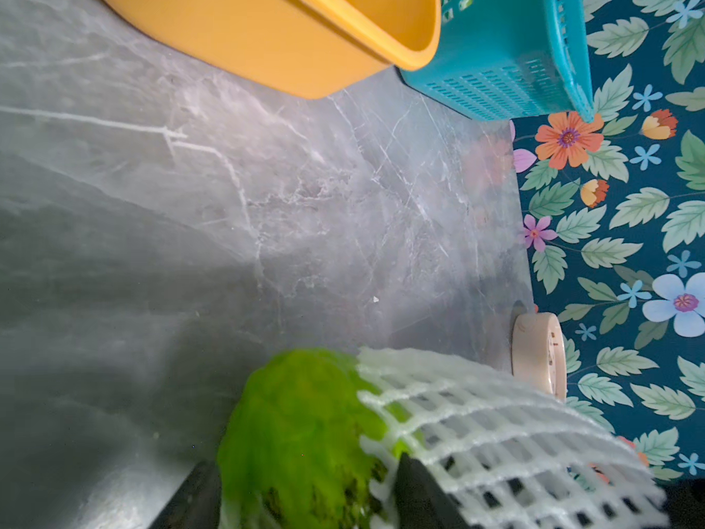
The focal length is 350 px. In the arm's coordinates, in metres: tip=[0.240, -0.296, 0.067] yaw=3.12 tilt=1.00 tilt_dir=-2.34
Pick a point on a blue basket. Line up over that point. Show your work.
Blue basket: pixel (508, 68)
Spot straight below the gripper: (313, 477)
Error right in the picture ≈ 0.167 m
Error up in the picture ≈ 0.211 m
Picture right, in the arm's axes = (cos(yaw), sin(yaw)) = (cos(3.12), sin(3.12)) = (-1.000, 0.022)
Picture up, in the arm's axes = (-sin(yaw), cos(yaw)) = (-0.022, -1.000)
Move = error right * picture right + error up * picture up = 0.167 * (-1.000, 0.022) + 0.211 * (-0.022, -1.000) = (-0.172, -0.207) m
Goal = tip + move = (0.240, -0.296) + (-0.172, -0.207) = (0.068, -0.503) m
Distance to move = sqrt((-0.172)^2 + (-0.207)^2) = 0.269 m
Lined up before moving (within 0.02 m)? 0.269 >= 0.02, so no
